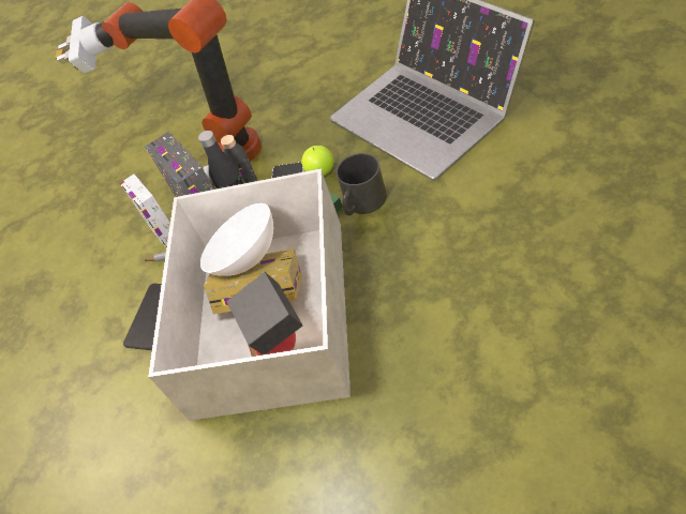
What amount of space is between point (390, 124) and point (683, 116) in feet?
2.020

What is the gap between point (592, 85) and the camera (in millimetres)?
1558

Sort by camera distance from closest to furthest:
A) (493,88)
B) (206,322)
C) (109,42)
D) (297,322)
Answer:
(297,322)
(206,322)
(493,88)
(109,42)

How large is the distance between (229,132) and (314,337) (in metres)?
0.543

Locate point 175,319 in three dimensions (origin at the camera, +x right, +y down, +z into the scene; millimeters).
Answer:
(-304, 114, 1268)

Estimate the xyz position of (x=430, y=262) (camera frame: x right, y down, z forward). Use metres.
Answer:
(0.170, 0.011, 1.361)

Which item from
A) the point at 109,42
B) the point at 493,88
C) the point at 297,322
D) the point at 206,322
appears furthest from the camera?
the point at 109,42

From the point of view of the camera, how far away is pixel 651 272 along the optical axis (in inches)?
48.87

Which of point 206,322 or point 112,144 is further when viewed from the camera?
point 112,144

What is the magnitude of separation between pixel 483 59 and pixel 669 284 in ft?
2.085

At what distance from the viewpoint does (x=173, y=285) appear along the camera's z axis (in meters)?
1.286

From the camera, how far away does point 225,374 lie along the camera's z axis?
1141mm

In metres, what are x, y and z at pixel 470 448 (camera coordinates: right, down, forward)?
(0.204, 0.307, 1.122)

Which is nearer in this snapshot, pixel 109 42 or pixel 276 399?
pixel 276 399

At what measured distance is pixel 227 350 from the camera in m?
1.338

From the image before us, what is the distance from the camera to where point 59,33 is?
223.0 cm

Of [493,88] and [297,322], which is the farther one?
[493,88]

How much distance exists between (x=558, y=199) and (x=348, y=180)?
43.4 centimetres

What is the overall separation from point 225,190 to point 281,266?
0.630 feet

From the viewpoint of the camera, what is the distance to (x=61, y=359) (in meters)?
1.420

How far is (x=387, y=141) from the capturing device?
1.576 m

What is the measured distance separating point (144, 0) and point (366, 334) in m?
1.511

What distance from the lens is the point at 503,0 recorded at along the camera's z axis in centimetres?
181.8
